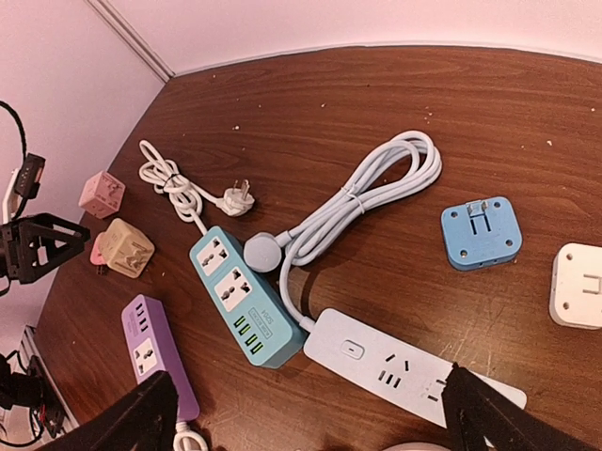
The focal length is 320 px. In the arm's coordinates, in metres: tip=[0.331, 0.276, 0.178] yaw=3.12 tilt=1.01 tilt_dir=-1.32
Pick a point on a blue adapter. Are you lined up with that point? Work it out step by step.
Blue adapter: pixel (480, 234)
Going straight down, the gripper lands at: (390, 390)
Error right in the image: about 0.088 m
Error up in the image: about 0.110 m
Image right, in the arm's axes = (cos(yaw), sin(yaw)) = (cos(3.12), sin(3.12)) = (-1.000, 0.022)
Image up, in the arm's axes = (-sin(yaw), cos(yaw)) = (-0.022, -1.000)
Move = error right * image right + error up * image up = 0.088 * (-1.000, 0.022) + 0.110 * (-0.022, -1.000) = (-0.090, -0.108) m
New position = tip + move = (0.331, 0.276) + (-0.090, -0.108) = (0.241, 0.168) m
Length of the move = sqrt((-0.090)^2 + (-0.108)^2) = 0.141 m
Lined up (within 0.02 m)? 0.141 >= 0.02, so no
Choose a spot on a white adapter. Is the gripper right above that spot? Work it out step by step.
White adapter: pixel (578, 287)
Going straight down, the gripper lands at: (390, 390)
Error right in the image: about 0.159 m
Error up in the image: about 0.046 m
Image right, in the arm's axes = (cos(yaw), sin(yaw)) = (cos(3.12), sin(3.12)) = (-1.000, 0.022)
Image up, in the arm's axes = (-sin(yaw), cos(yaw)) = (-0.022, -1.000)
Move = error right * image right + error up * image up = 0.159 * (-1.000, 0.022) + 0.046 * (-0.022, -1.000) = (-0.160, -0.043) m
New position = tip + move = (0.331, 0.276) + (-0.160, -0.043) = (0.171, 0.233) m
Length of the move = sqrt((-0.160)^2 + (-0.043)^2) = 0.166 m
Lined up (within 0.02 m)? 0.166 >= 0.02, so no
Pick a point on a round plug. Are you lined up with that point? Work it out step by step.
Round plug: pixel (261, 252)
Going straight down, the gripper lands at: (390, 390)
Error right in the image: about -0.107 m
Error up in the image: about 0.131 m
Image right, in the arm's axes = (cos(yaw), sin(yaw)) = (cos(3.12), sin(3.12)) = (-1.000, 0.022)
Image up, in the arm's axes = (-sin(yaw), cos(yaw)) = (-0.022, -1.000)
Move = error right * image right + error up * image up = -0.107 * (-1.000, 0.022) + 0.131 * (-0.022, -1.000) = (0.104, -0.133) m
New position = tip + move = (0.331, 0.276) + (0.104, -0.133) = (0.435, 0.143) m
Length of the move = sqrt(0.104^2 + (-0.133)^2) = 0.169 m
Lined up (within 0.02 m)? 0.169 >= 0.02, so no
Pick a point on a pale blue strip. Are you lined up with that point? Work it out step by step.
Pale blue strip: pixel (246, 299)
Going straight down, the gripper lands at: (390, 390)
Error right in the image: about -0.121 m
Error up in the image: about 0.085 m
Image right, in the arm's axes = (cos(yaw), sin(yaw)) = (cos(3.12), sin(3.12)) = (-1.000, 0.022)
Image up, in the arm's axes = (-sin(yaw), cos(yaw)) = (-0.022, -1.000)
Move = error right * image right + error up * image up = -0.121 * (-1.000, 0.022) + 0.085 * (-0.022, -1.000) = (0.119, -0.088) m
New position = tip + move = (0.331, 0.276) + (0.119, -0.088) = (0.450, 0.188) m
Length of the move = sqrt(0.119^2 + (-0.088)^2) = 0.148 m
Lined up (within 0.02 m)? 0.148 >= 0.02, so no
